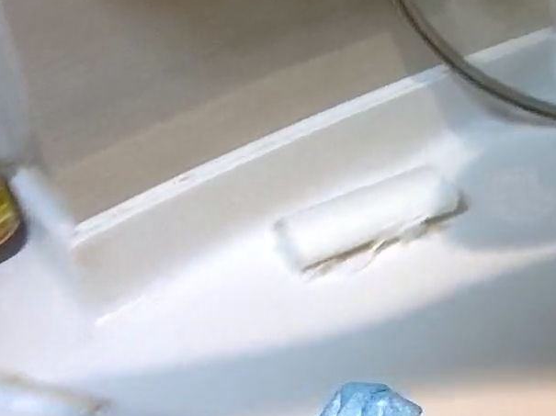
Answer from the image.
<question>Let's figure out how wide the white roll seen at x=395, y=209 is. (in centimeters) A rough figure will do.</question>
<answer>Looks like 4 cm.</answer>
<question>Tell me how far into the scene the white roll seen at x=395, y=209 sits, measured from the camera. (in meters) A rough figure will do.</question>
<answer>0.42 m, roughly.</answer>
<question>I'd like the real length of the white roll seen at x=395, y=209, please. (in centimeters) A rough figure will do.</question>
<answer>About 12 cm, I think.</answer>
